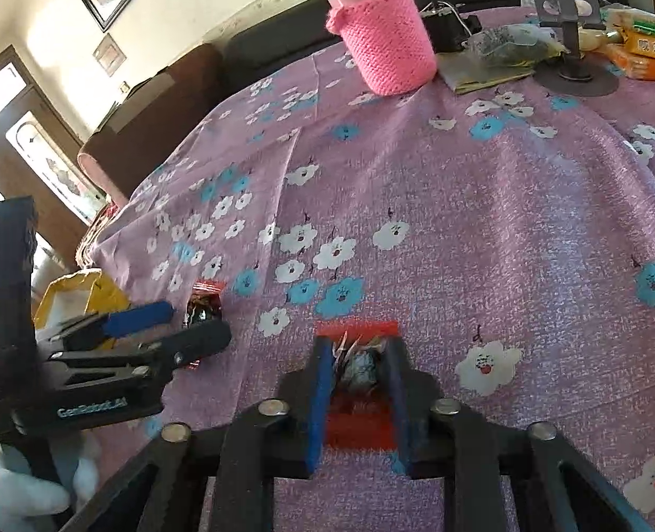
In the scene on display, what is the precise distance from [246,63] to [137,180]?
767 millimetres

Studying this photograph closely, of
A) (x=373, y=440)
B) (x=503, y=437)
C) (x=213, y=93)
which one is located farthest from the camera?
(x=213, y=93)

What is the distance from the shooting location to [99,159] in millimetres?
1046

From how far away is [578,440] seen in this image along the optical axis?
0.076m

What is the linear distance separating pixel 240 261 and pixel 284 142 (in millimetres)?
133

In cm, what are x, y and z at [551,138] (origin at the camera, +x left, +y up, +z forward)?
(-13.8, 8.0, 15.5)

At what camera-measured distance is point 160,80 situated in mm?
1234

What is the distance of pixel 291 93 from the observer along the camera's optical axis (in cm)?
42.7

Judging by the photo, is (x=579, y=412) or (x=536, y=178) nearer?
(x=579, y=412)

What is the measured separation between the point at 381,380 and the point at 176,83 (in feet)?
5.626

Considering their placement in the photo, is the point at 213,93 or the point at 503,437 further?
the point at 213,93

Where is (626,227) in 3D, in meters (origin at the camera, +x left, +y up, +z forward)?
(-0.141, 0.018, 0.104)

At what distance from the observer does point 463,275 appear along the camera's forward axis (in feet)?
0.460

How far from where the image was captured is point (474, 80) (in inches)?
8.99

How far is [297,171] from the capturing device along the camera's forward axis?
253 millimetres

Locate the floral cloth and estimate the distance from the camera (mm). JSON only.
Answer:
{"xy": [531, 237], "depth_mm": 131}

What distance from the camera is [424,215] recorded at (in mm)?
170

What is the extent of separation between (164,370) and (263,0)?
180.0cm
